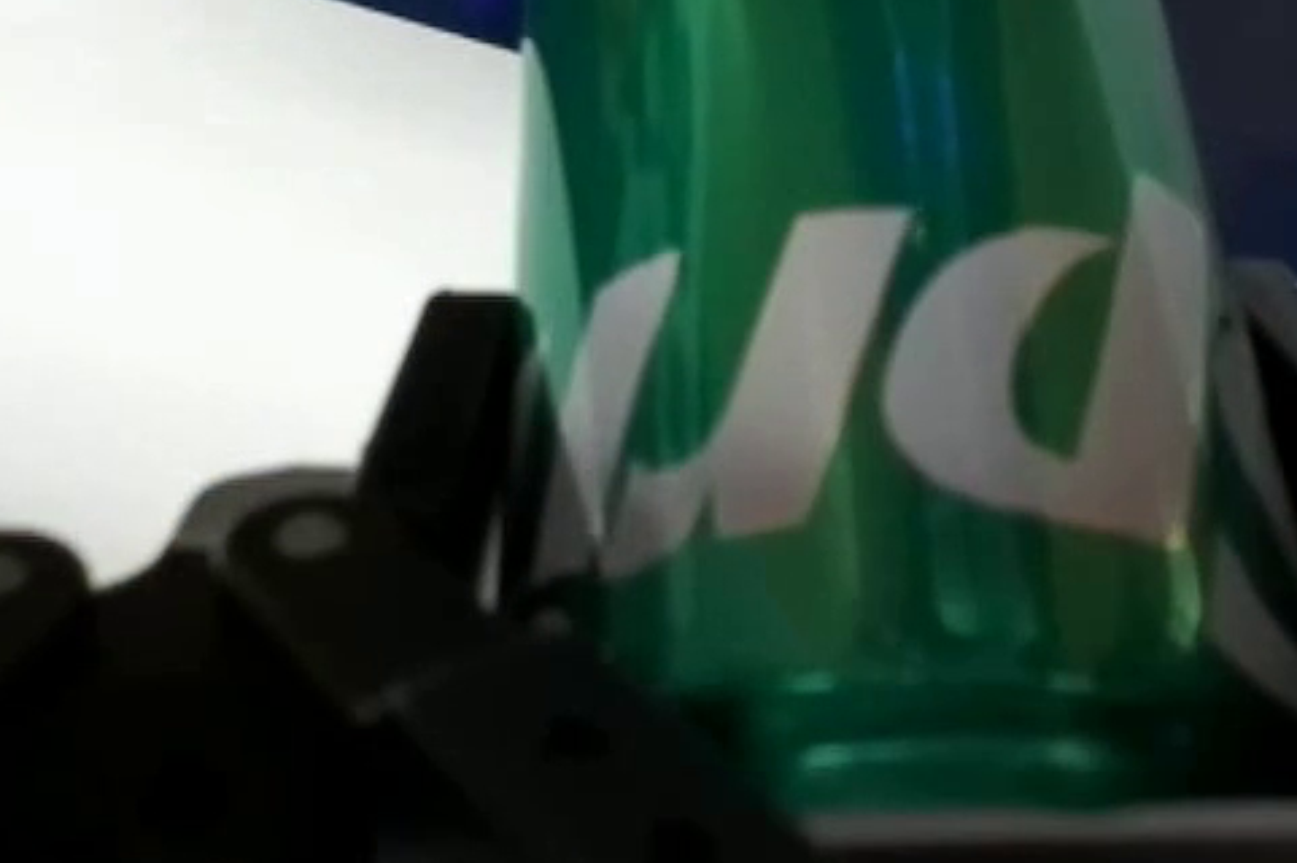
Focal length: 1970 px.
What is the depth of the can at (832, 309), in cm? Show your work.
Real size ≈ 5.1 cm
Endpoints: (534, 385), (1206, 214)
Size in pixels = √((1206 − 534)² + (385 − 214)²) = 693 px
Depth = focal length × real size / size in pixels = 1970 × 5.1 / 693 = 14.5 cm
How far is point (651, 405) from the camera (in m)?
0.136
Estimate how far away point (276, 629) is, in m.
0.108
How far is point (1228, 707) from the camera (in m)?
0.118
